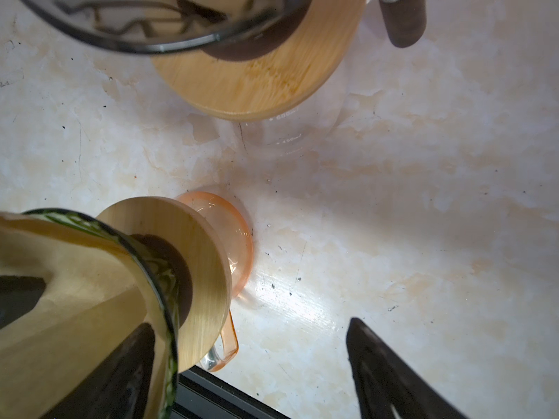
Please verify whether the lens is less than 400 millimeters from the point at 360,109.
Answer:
yes
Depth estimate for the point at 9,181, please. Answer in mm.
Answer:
Somewhere near 240 millimeters.
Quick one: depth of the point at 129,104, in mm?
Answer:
Maybe 223 millimeters.
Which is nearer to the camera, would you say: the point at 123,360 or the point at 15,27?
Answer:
That would be the point at 123,360.
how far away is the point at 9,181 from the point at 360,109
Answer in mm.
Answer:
Roughly 395 millimeters.
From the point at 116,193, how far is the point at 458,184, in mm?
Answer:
It's about 320 millimeters.
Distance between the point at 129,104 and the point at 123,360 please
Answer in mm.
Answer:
approx 239 millimeters
